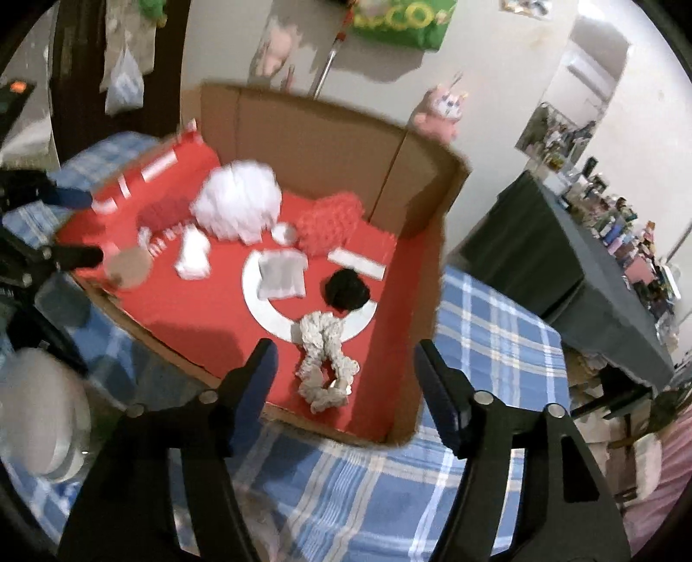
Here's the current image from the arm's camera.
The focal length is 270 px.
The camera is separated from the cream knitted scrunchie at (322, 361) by 21 centimeters.
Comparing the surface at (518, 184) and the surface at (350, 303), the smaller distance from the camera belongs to the surface at (350, 303).
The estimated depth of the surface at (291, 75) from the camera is 90 centimeters.
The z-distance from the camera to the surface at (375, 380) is 21 centimeters.
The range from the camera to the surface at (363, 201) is 33 centimeters.
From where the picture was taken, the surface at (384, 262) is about 31 centimeters away.
